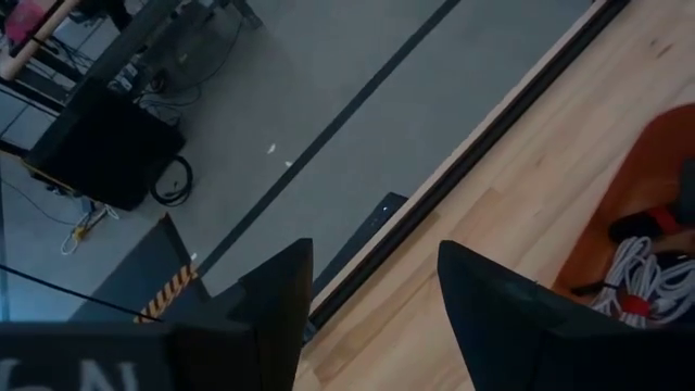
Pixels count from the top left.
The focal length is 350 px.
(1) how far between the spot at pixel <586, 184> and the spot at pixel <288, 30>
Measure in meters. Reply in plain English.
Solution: ~2.39 metres
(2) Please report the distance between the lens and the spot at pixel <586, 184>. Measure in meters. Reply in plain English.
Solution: 0.45 metres.
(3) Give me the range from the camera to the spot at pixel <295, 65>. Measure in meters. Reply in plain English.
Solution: 2.23 metres, roughly.
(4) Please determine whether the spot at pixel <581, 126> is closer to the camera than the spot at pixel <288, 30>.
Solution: Yes.
